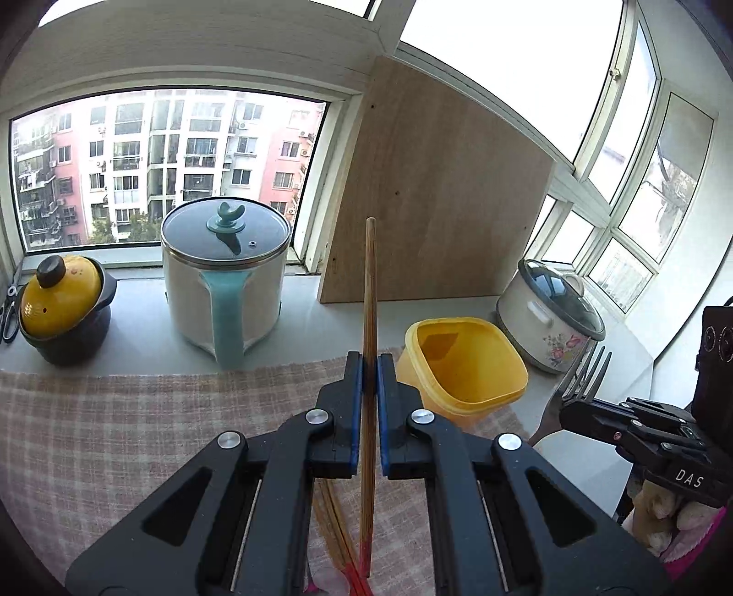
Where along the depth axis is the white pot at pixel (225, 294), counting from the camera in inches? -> approx. 9.6 in
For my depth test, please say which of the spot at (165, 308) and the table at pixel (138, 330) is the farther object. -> the spot at (165, 308)
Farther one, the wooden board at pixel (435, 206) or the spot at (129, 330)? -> the wooden board at pixel (435, 206)
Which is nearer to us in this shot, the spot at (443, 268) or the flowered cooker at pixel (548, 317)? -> the flowered cooker at pixel (548, 317)
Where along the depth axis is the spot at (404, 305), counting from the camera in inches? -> approx. 21.8 in
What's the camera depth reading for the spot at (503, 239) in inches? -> approx. 24.2 in
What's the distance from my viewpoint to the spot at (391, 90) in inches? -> approx. 12.9 in
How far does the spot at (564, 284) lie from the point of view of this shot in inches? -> approx. 20.4 in
